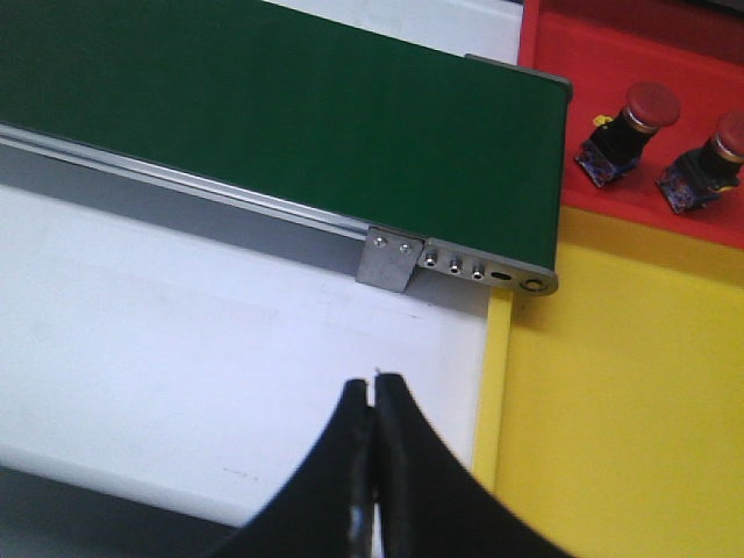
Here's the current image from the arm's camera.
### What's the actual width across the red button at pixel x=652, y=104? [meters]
0.04 m

